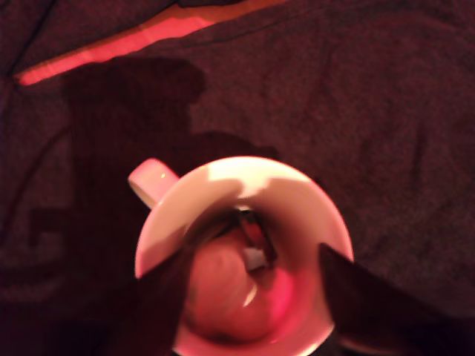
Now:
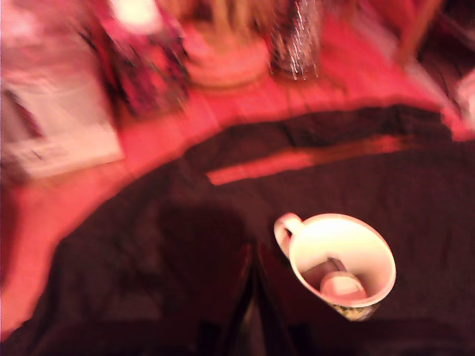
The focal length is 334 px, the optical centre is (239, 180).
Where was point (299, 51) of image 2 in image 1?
out of view
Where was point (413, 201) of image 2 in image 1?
[369, 84]
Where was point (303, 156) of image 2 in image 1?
[195, 18]
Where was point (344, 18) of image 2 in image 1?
out of view
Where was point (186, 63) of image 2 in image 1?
out of view
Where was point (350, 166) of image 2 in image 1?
[273, 32]
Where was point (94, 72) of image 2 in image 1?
out of view
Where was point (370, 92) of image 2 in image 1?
out of view
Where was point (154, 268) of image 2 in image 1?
out of view
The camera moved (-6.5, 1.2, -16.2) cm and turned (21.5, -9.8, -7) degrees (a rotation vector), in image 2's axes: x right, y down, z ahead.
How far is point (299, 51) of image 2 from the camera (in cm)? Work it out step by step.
Match in image 1: out of view, so can't triangulate
Depth: about 57.4 cm
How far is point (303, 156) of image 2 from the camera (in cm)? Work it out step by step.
Match in image 1: (195, 18)
Lens distortion: small
With the camera's turn undone = (195, 18) rotated by (-21.5, 9.8, 7) degrees = (265, 154)
Shift in x = 265 - 303 = -38 px
Pixels from centre = 265 - 239 = 26 px
Depth = (focal length * move right - pixels from centre * move ahead) / shift = (334 * (-6.5) - 26 * (-16.2)) / (-38) = (-2171 - (-421.2)) / (-38) = -1749.8 / (-38) = 46.0 cm
